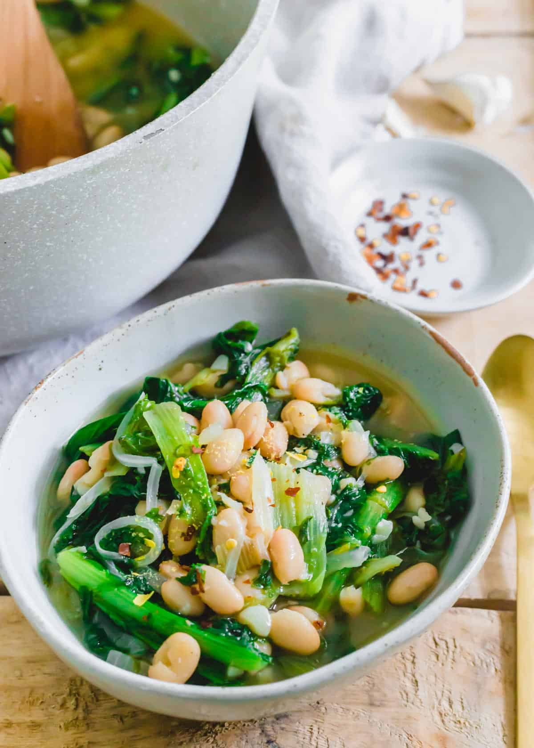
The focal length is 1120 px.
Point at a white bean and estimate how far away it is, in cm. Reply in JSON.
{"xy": [286, 556], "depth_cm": 29.0}
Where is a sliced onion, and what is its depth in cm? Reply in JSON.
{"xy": [138, 461], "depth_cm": 31.1}
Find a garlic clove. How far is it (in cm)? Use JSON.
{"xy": [474, 95], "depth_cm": 46.3}
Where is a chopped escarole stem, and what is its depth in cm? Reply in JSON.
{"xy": [152, 614], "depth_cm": 28.7}
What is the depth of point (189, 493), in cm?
30.3
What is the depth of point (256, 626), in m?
0.286
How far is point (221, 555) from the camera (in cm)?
29.3
